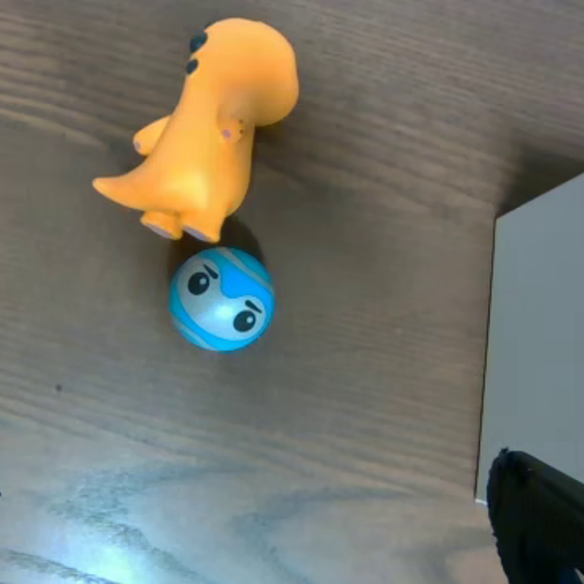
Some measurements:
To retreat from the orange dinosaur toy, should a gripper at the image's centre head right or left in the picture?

right

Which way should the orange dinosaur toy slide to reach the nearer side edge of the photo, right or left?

left

